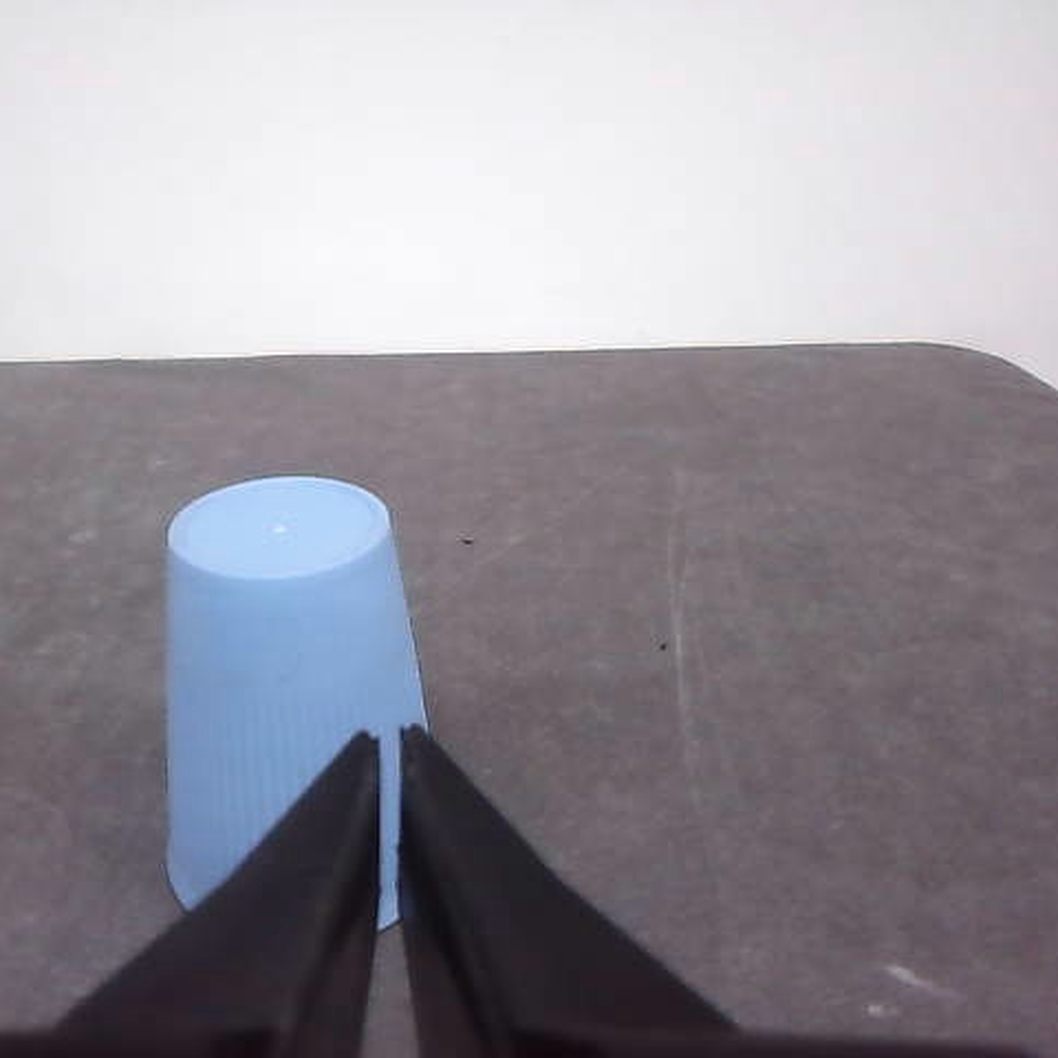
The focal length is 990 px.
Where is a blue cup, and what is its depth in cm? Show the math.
Location: (292, 655)
Edge pixels: (168, 702), (422, 702)
Size in pixels = 422 - 168 = 254 px
Actual size: about 6.7 cm
Distance from the camera = focal length * actual size / size in pixels = 990 * 6.7 / 254 = 26.1 cm
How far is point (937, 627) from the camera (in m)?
0.397
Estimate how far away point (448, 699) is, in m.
0.363
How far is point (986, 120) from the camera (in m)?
0.635
